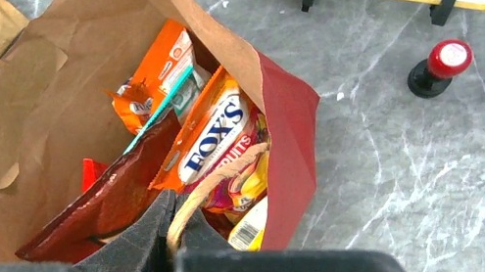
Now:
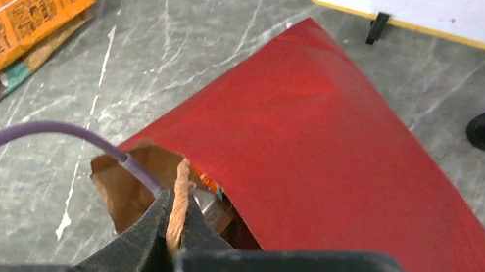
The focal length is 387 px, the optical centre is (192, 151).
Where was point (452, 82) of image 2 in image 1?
[388, 37]
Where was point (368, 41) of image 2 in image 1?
[304, 8]
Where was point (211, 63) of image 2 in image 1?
hidden
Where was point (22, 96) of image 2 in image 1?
out of view
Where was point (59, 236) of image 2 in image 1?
hidden
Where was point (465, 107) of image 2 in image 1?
[404, 59]
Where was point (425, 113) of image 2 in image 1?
[367, 71]
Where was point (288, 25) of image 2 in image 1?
[225, 4]
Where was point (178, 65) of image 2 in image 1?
hidden
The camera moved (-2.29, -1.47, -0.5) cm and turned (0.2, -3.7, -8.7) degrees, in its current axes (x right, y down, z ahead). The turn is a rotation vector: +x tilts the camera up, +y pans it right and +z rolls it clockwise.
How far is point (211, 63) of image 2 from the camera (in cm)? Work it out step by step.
Same point in image 1: hidden, so can't triangulate
Depth ≈ 53.2 cm
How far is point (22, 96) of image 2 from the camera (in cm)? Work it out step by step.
Same point in image 1: out of view, so can't triangulate
Depth ≈ 60.6 cm
